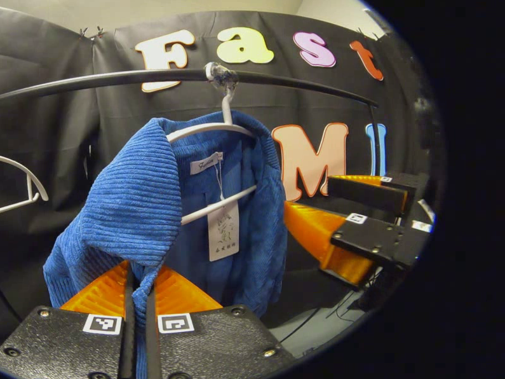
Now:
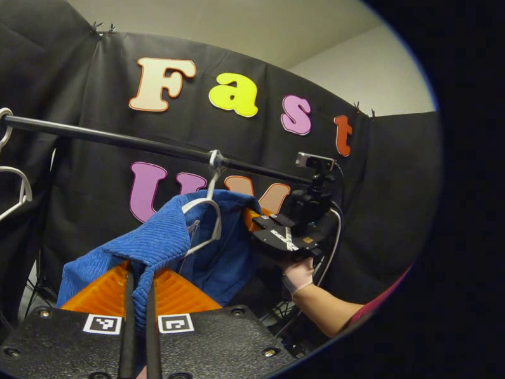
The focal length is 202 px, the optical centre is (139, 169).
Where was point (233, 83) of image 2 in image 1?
[236, 37]
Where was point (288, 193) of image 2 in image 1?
[346, 132]
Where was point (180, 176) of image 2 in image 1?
hidden
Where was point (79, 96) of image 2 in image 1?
[92, 97]
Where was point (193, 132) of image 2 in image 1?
[217, 95]
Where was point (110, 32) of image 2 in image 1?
[100, 34]
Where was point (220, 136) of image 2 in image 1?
[247, 91]
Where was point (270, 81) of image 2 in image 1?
[271, 25]
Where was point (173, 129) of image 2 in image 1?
[194, 98]
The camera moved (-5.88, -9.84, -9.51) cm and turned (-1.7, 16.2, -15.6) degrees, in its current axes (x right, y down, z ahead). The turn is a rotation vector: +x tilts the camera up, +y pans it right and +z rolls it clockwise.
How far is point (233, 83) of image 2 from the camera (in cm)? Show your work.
Match in image 1: (236, 37)
Lens distortion: too large to triangulate
Estimated depth ≈ 85.3 cm
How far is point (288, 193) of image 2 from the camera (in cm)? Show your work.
Match in image 1: (346, 132)
Lens distortion: too large to triangulate
Estimated depth ≈ 74.9 cm
